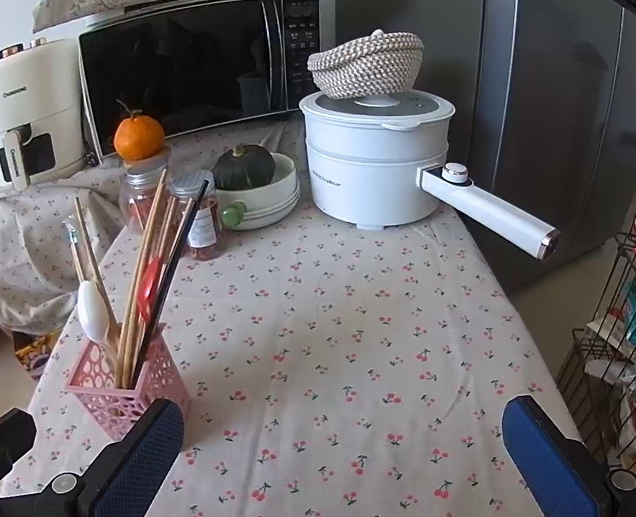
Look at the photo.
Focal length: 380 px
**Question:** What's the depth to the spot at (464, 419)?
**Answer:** Around 12.4 inches

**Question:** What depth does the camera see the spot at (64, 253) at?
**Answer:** Around 26.0 inches

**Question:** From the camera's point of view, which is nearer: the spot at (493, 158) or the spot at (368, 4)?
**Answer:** The spot at (493, 158)

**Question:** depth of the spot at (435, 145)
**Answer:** Around 20.1 inches

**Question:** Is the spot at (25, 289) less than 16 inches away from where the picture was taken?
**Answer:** No

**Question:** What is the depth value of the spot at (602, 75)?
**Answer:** Around 23.3 inches

